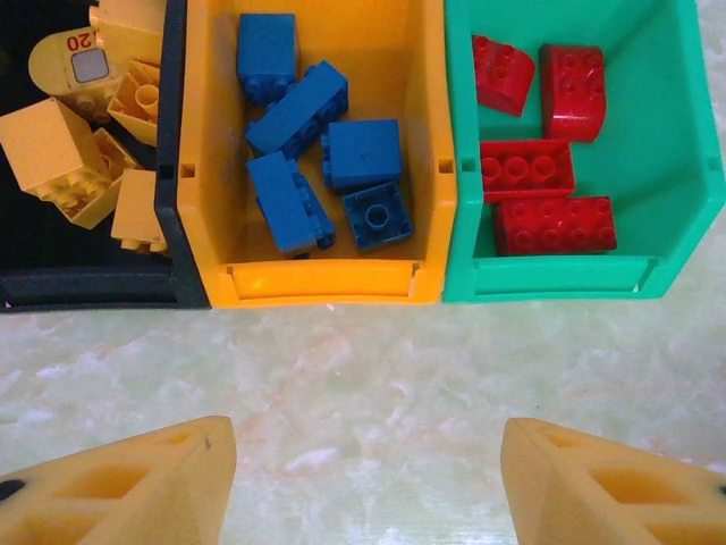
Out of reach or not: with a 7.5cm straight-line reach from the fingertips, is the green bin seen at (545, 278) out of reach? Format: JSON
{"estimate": true}

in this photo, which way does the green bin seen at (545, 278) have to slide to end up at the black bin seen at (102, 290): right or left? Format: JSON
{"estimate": "left"}

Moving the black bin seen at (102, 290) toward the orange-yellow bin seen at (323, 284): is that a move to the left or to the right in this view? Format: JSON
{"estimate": "right"}

